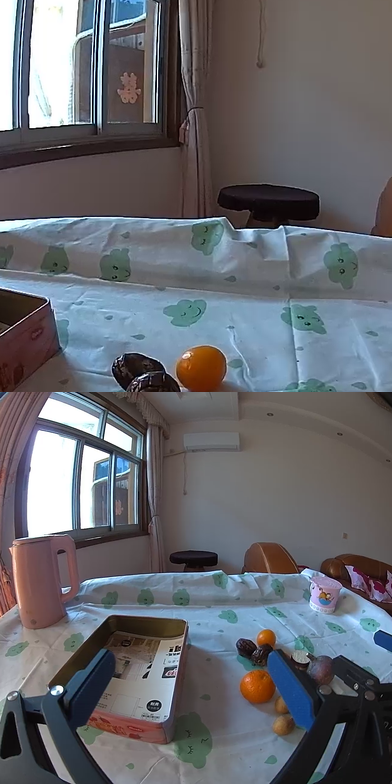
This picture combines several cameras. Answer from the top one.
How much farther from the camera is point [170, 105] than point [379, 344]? 2172 mm.
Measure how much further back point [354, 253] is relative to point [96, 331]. 110 mm.
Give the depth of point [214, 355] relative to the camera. 266 mm.
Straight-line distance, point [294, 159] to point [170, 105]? 897 mm.
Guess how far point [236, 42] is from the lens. 2622 mm.
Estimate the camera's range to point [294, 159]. 2545 mm.
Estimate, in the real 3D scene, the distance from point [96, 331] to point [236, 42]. 2625 mm.
